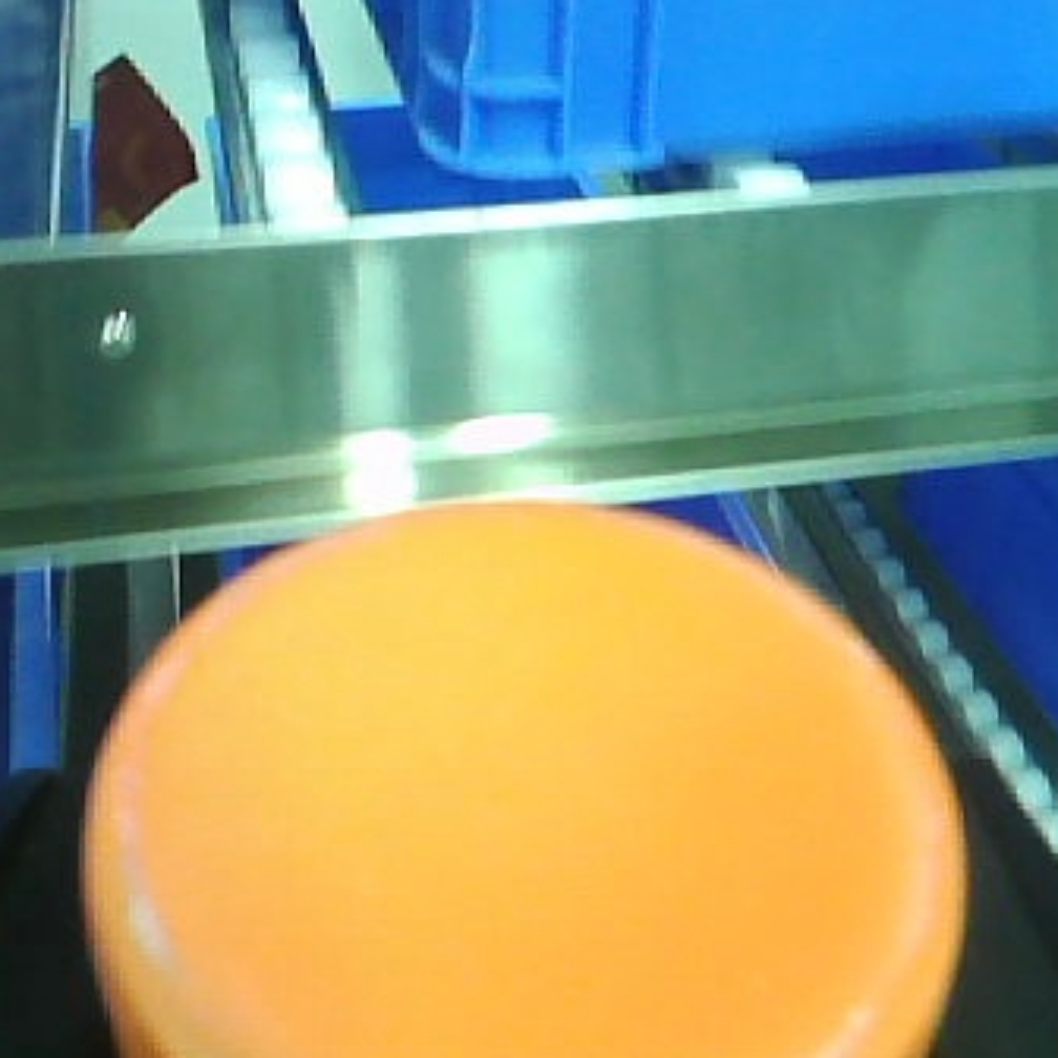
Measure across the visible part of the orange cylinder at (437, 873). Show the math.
Actual size: about 4.6 cm
Endpoints: (86, 873), (965, 873)
Size in pixels = 965 - 86 = 879 px
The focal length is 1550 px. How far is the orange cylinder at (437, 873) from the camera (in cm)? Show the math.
Depth = focal length * actual size / size in pixels = 1550 * 4.6 / 879 = 8.1 cm
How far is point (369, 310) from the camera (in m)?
0.421
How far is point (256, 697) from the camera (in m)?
0.087
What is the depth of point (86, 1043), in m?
0.086
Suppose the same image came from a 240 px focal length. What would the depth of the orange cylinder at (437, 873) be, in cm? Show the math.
Depth = focal length * actual size / size in pixels = 240 * 4.6 / 879 = 1.3 cm
